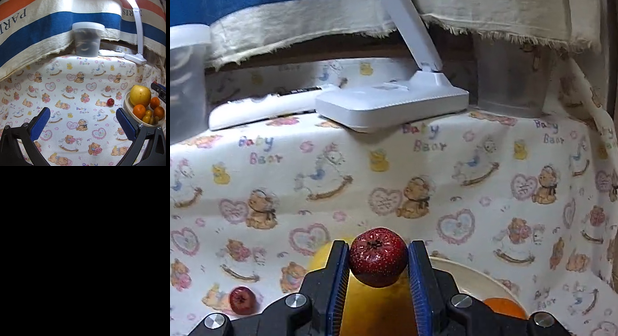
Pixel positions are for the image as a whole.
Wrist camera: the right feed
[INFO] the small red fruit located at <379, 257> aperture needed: 1.0 inches.
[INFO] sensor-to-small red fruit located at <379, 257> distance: 4.5 inches.
